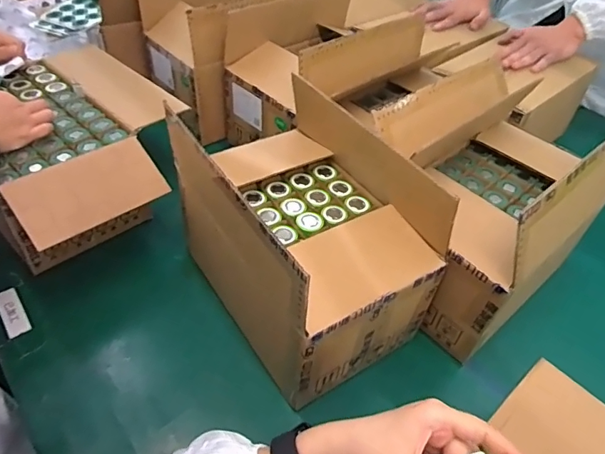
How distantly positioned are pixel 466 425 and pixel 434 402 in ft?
0.083

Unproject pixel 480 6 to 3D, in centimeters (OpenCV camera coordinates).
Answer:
(37.7, -46.7, 97.6)

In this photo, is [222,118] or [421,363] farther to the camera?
[222,118]

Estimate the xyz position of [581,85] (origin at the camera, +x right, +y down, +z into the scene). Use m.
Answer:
(0.516, -0.262, 0.853)

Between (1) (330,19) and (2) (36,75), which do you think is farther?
(1) (330,19)

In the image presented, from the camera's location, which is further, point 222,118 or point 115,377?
point 222,118

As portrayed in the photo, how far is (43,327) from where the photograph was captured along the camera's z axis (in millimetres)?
587

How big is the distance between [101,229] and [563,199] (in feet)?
1.983

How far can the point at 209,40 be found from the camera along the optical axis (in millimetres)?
764

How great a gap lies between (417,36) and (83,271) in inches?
25.92

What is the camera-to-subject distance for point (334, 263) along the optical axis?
482 millimetres

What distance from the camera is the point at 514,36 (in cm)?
89.8

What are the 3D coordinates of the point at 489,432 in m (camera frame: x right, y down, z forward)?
(0.131, 0.145, 0.324)

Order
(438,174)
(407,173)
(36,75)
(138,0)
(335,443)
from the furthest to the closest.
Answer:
(138,0)
(36,75)
(438,174)
(407,173)
(335,443)

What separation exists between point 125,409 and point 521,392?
415 millimetres

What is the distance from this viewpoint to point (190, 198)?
59.0 cm

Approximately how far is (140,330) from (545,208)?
0.500 meters

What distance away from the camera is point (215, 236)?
54.9 centimetres

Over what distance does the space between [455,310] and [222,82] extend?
54.1 cm

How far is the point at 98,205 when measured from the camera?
1.876 ft

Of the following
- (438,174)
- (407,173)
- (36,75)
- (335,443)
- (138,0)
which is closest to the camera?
(335,443)

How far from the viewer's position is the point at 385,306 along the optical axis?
18.87 inches

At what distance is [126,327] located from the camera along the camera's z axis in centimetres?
60.0
